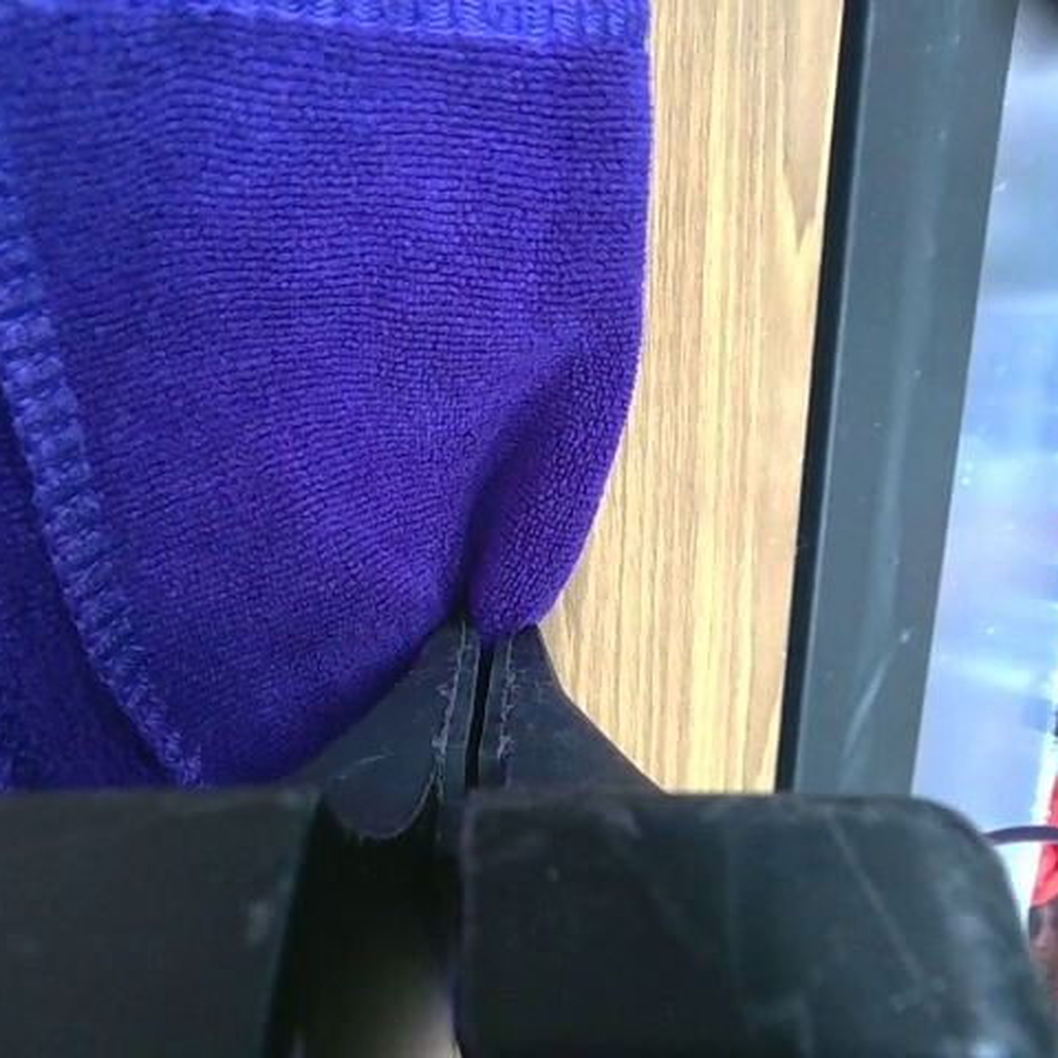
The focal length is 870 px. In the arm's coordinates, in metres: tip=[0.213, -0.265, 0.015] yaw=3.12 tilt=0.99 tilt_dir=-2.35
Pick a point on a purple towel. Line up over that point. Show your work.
Purple towel: at (225, 309)
Where the gripper would land: (490, 635)
Gap right in the picture ~ -0.049 m
Gap up in the picture ~ 0.053 m
Picture right, in the arm's axes = (cos(yaw), sin(yaw)) = (cos(3.12), sin(3.12)) = (-1.000, 0.022)
Picture up, in the arm's axes = (-sin(yaw), cos(yaw)) = (-0.022, -1.000)
Move = gap right * picture right + gap up * picture up = -0.049 * (-1.000, 0.022) + 0.053 * (-0.022, -1.000) = (0.048, -0.054) m
Goal = tip + move = (0.213, -0.265) + (0.048, -0.054) = (0.261, -0.319) m
Length of the move = sqrt(0.048**2 + (-0.054)**2) = 0.072 m
Already lined up (within 0.02 m)? 0.072 >= 0.02, so no
